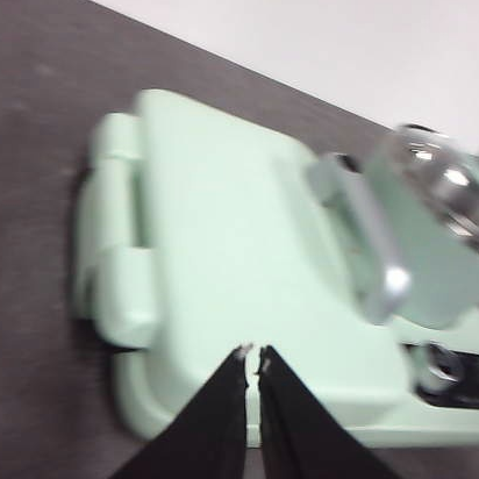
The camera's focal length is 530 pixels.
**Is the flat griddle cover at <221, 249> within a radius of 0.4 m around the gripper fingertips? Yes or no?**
yes

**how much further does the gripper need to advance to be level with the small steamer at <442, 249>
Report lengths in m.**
0.250 m

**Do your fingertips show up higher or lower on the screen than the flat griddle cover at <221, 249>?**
lower

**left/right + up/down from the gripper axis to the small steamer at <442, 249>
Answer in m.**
right 0.136 m and down 0.071 m

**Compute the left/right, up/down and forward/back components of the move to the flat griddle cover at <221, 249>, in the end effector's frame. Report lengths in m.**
left 0.019 m, down 0.043 m and forward 0.180 m

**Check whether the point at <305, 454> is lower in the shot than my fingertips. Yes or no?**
yes

